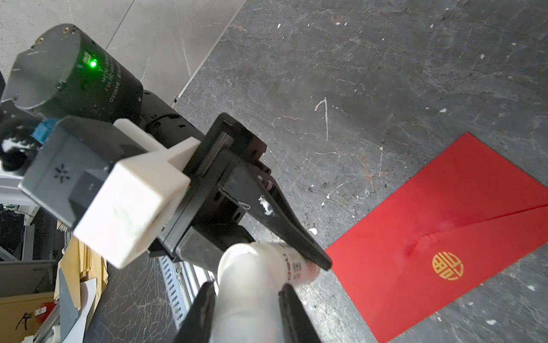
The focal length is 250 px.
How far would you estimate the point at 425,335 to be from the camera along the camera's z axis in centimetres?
29.0

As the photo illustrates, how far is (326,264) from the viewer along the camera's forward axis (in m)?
0.15

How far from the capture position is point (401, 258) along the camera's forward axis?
31.1 centimetres

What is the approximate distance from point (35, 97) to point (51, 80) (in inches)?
0.52

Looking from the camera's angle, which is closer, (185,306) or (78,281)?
(185,306)

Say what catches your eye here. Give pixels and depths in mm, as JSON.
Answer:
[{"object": "dark round motor", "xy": [71, 77], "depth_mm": 128}]

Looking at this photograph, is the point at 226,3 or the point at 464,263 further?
the point at 226,3

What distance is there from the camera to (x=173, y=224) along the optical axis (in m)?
0.15

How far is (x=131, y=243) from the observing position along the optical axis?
0.265 feet

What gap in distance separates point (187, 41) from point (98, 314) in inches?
27.97

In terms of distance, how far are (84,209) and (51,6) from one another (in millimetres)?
632

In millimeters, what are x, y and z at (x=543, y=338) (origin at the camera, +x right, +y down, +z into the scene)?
(231, 132, 250)

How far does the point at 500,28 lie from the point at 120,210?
41.8 centimetres

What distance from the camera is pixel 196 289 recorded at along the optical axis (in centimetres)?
46.4

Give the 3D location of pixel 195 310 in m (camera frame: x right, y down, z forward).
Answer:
(-0.025, 0.040, 0.079)

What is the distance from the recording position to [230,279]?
93mm

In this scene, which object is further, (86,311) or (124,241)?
(86,311)

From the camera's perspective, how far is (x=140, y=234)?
0.267 feet
